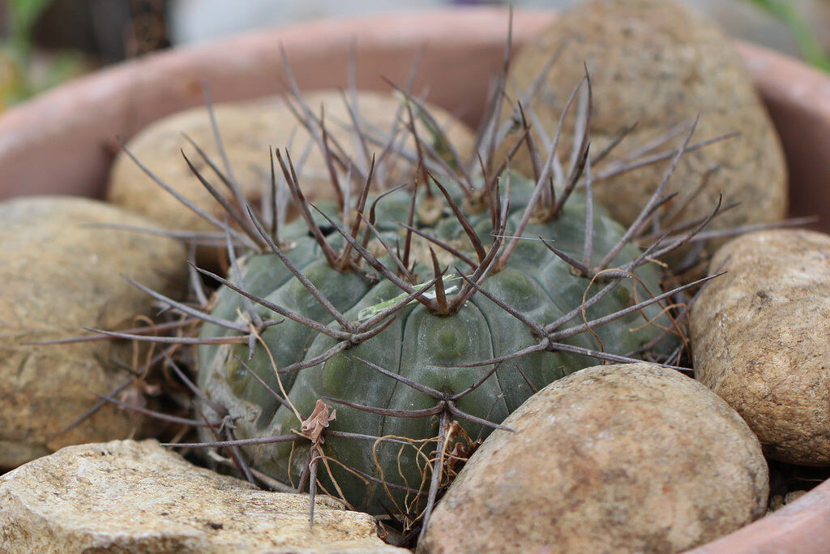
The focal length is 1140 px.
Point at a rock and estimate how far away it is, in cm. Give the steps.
Pixel: (249, 152)
Endpoints: (109, 182), (451, 115)
Size in the image = √((451 - 109)² + (182 - 115)²) = 349 px
Real size ≈ 8.8 cm
Distance = focal length · real size / size in the image = 1140 · 8.8 / 349 = 28.7 cm
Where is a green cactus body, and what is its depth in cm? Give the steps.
Pixel: (414, 346)
Endpoints: (205, 436), (653, 267)
Size in the image = √((653 - 205)² + (436 - 267)²) = 479 px
Real size ≈ 7.9 cm
Distance = focal length · real size / size in the image = 1140 · 7.9 / 479 = 18.8 cm
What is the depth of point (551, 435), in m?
0.17
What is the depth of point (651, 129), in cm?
25.7
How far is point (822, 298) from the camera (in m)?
0.19
